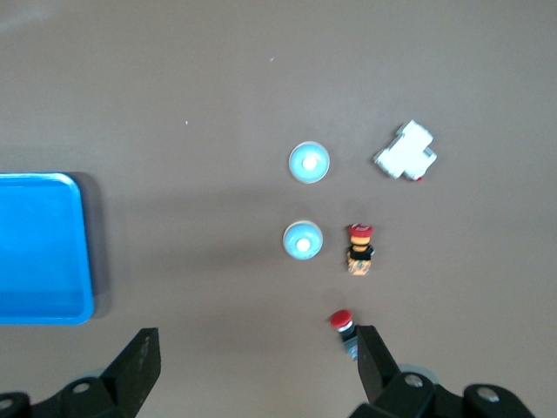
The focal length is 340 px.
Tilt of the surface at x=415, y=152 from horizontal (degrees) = 2
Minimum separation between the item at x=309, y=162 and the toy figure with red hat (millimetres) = 89
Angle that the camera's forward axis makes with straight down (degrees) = 10
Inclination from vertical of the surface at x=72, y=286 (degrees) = 89
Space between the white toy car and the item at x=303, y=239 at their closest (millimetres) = 130
